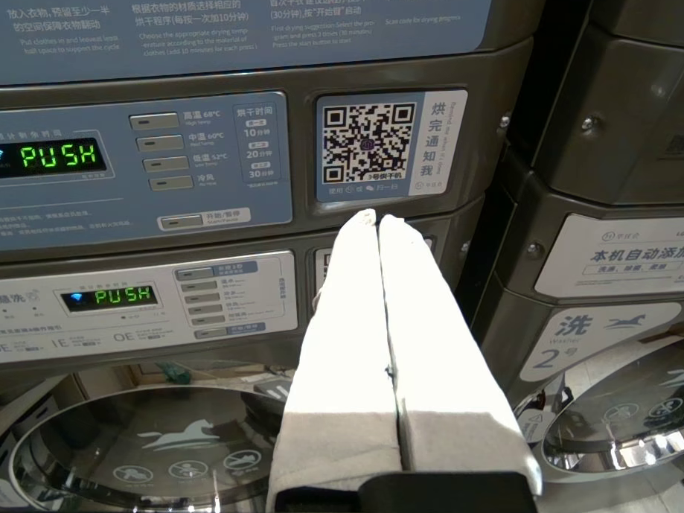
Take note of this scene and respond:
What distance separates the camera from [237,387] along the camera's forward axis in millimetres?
551

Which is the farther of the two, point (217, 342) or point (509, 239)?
point (509, 239)

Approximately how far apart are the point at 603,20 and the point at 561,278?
0.791ft

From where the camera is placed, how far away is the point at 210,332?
0.445 meters

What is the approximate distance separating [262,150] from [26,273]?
0.207 meters

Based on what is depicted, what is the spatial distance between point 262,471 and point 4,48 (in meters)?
0.662

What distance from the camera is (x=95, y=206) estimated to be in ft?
1.071

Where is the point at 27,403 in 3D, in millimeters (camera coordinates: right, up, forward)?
(-340, -160, 517)

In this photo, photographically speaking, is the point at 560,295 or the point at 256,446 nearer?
the point at 560,295

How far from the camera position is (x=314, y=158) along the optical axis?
1.100ft

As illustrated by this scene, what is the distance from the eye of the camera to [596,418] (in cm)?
77.8

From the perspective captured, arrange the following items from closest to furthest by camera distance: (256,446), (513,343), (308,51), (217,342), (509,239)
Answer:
(308,51), (217,342), (509,239), (513,343), (256,446)

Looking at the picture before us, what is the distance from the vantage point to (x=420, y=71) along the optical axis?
1.007 feet

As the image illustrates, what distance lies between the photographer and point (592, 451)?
2.857ft

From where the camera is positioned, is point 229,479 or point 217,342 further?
point 229,479

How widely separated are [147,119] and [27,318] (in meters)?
0.224

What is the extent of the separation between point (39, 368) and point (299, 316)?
9.71 inches

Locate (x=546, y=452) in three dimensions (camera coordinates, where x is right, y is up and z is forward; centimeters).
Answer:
(34.3, -32.9, 81.9)

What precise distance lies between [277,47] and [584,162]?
0.271 m

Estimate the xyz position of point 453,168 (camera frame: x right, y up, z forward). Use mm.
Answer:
(84, 67, 373)

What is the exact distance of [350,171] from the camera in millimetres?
353

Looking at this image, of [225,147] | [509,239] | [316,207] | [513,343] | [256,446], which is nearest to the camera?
[225,147]

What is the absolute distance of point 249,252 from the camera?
0.384 metres
